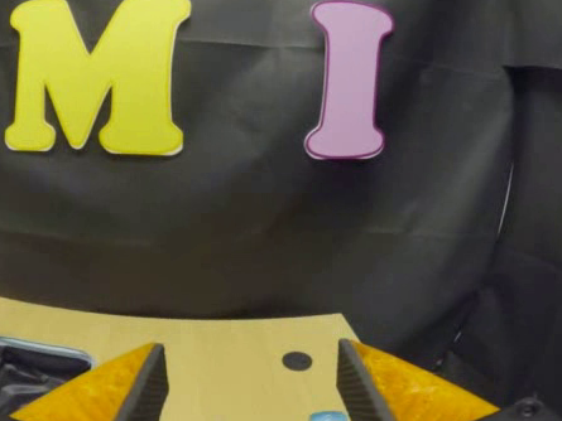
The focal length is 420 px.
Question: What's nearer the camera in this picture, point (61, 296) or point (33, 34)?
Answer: point (33, 34)

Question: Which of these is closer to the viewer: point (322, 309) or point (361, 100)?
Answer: point (361, 100)

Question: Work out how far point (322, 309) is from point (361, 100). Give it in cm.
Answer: 49.6

